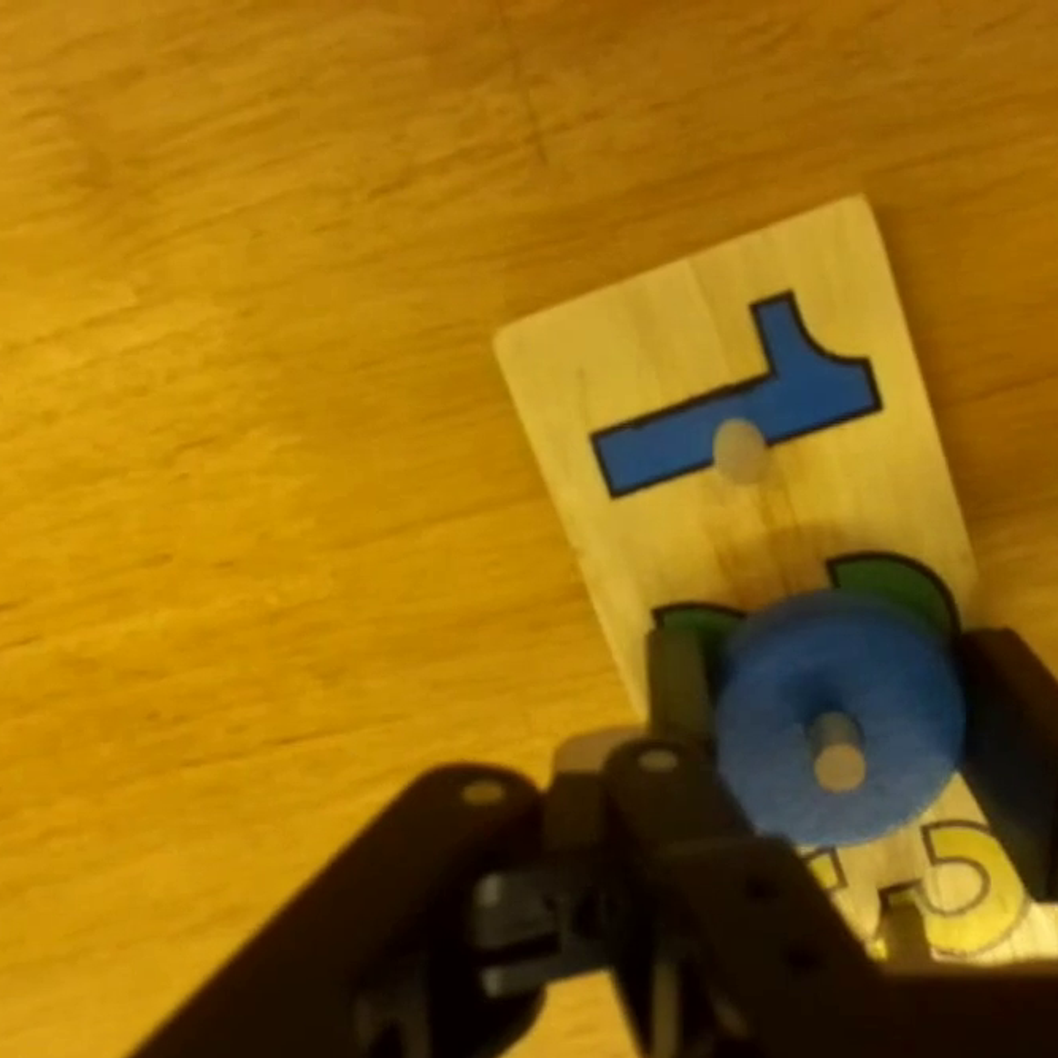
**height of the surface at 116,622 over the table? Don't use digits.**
zero centimetres

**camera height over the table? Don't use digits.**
seventeen centimetres

